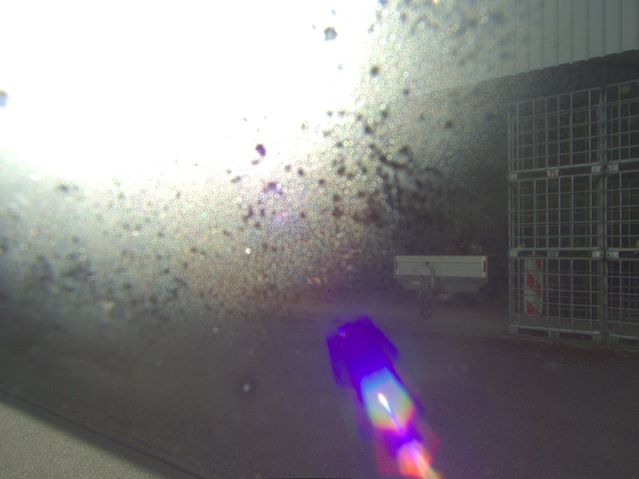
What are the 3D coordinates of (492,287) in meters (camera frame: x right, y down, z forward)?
(3.88, 1.04, 8.95)

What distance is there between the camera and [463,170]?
17055 millimetres

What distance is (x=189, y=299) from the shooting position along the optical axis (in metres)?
9.66

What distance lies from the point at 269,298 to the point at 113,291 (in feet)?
17.2

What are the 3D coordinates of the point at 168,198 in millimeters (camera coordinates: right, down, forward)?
(-10077, -2643, 25907)

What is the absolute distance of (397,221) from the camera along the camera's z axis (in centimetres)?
1992

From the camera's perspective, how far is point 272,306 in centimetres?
897

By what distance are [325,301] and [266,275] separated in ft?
5.35

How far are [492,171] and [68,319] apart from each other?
1598cm

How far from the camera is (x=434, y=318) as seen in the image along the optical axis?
24.8 ft

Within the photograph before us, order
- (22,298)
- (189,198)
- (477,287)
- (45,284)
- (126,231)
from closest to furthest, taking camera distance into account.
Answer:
(477,287) < (22,298) < (45,284) < (126,231) < (189,198)

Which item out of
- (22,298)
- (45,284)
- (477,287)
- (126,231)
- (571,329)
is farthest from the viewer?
(126,231)

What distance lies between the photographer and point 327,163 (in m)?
16.9

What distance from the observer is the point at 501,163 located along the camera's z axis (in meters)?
15.9

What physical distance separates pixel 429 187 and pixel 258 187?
355 inches

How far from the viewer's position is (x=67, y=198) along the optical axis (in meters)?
27.3

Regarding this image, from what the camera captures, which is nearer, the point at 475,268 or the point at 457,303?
the point at 475,268

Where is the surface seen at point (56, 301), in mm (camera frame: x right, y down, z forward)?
(-7146, 1610, 10348)

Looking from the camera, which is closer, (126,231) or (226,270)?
(226,270)

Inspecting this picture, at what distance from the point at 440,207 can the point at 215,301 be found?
1447 cm

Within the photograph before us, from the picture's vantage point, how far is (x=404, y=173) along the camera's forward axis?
699 inches

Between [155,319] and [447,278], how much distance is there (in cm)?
601

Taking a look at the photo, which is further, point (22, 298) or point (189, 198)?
point (189, 198)
